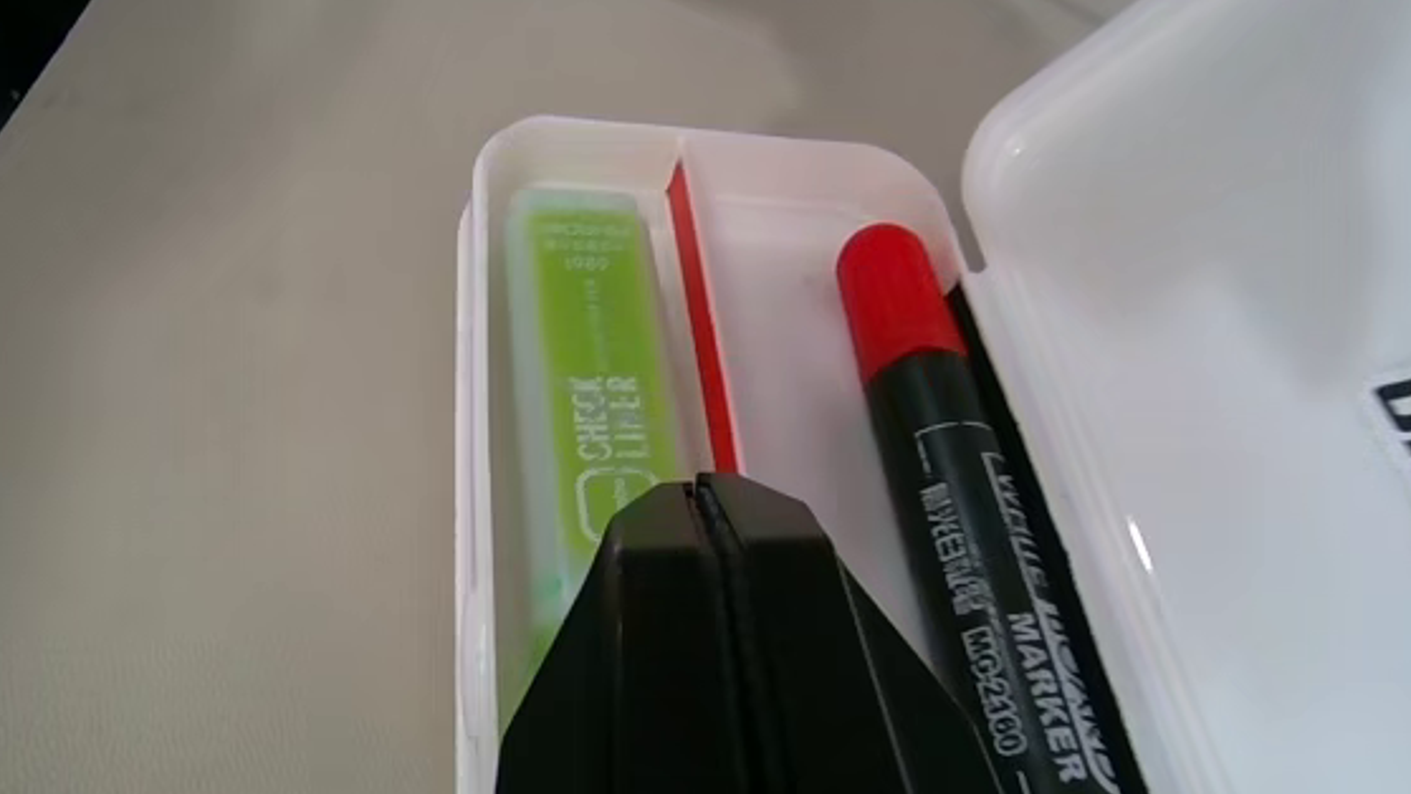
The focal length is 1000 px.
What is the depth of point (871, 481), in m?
0.170
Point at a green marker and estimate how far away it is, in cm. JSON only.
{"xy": [598, 431], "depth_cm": 14.2}
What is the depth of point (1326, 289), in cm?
13.5
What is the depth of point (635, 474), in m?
0.139
